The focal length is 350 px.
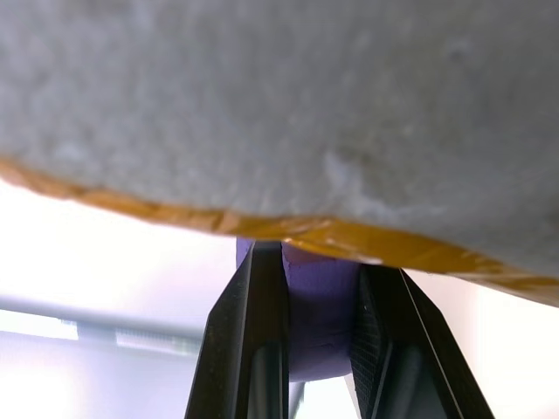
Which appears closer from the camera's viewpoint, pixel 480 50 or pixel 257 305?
pixel 480 50

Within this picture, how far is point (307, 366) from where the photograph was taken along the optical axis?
0.079 meters

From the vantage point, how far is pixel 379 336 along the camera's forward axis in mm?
63

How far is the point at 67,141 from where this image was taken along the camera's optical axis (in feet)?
0.176

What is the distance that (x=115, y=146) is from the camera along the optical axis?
54mm

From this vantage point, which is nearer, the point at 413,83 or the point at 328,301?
the point at 413,83

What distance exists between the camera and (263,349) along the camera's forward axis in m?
0.059

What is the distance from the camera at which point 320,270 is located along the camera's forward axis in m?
0.070

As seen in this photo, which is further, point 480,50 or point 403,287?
point 403,287

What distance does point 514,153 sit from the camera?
49 mm

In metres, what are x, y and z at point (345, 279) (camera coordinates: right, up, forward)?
(0.014, -0.014, 0.071)

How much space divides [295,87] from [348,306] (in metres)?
0.047

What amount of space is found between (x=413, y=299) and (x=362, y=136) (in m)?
0.036

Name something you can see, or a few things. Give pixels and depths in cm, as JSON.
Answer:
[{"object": "purple handle", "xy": [319, 332], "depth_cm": 7.6}]

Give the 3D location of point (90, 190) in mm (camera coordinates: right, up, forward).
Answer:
(-32, 4, 59)

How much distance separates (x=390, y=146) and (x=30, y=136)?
0.182 feet

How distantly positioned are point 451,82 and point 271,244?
45 millimetres

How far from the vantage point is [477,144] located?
49 millimetres
